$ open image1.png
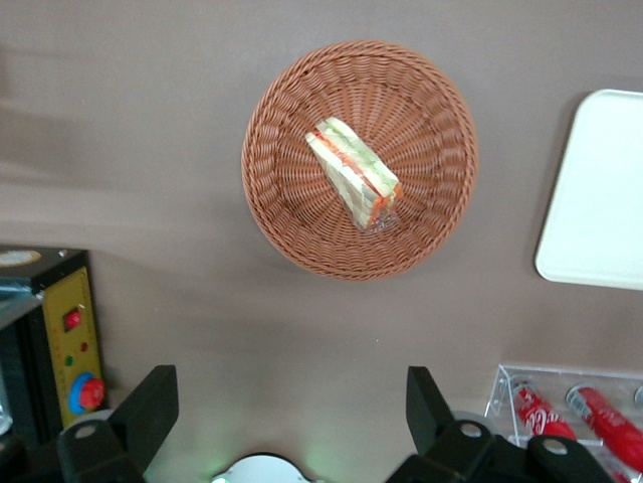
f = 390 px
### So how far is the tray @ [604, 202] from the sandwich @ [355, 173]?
37.7 centimetres

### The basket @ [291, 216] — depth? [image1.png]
54.4 centimetres

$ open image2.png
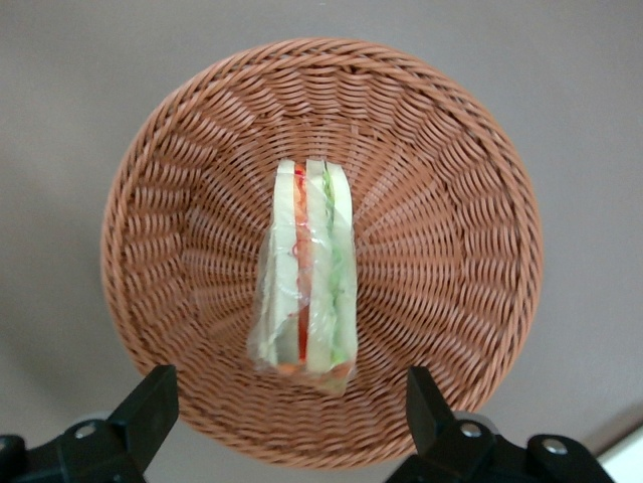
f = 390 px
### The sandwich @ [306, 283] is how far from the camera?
20.5 centimetres

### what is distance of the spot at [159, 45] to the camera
29.4 centimetres

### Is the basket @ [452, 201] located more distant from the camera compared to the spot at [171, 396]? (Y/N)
Y

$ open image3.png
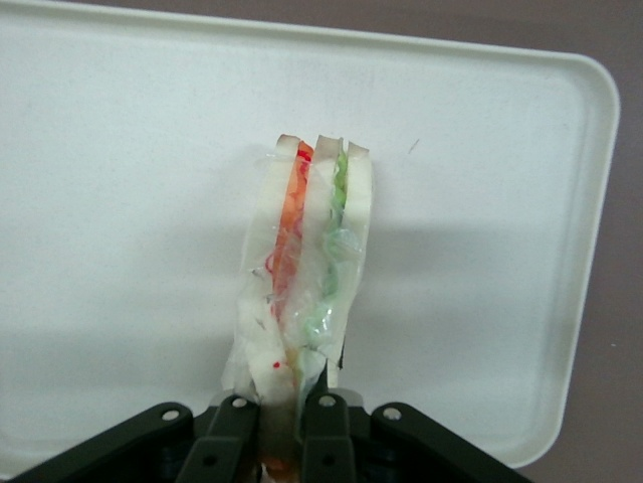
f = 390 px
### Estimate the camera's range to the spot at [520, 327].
25.6 centimetres

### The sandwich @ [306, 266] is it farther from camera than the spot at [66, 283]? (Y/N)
N

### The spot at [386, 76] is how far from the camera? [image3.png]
21.9 centimetres

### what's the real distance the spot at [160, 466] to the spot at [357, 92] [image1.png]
71.2 centimetres

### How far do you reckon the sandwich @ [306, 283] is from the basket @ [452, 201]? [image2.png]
14.3 centimetres

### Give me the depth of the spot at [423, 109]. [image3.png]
22.5 centimetres

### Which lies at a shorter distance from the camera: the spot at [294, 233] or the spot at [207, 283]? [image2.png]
the spot at [294, 233]

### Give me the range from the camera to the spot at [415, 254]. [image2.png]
29.5 centimetres

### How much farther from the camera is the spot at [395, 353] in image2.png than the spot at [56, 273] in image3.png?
8.8 centimetres

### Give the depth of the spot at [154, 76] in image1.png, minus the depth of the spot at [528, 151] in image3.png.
27.1 centimetres

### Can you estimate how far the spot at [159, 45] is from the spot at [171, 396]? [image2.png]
26.6 centimetres

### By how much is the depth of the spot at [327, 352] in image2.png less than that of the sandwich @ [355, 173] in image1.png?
23.9 centimetres

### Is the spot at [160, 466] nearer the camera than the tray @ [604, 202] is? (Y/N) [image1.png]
N

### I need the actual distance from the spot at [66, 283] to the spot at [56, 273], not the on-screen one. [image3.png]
0.8 centimetres

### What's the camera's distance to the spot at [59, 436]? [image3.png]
23.8 centimetres

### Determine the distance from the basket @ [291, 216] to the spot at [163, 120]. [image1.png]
21.5 centimetres

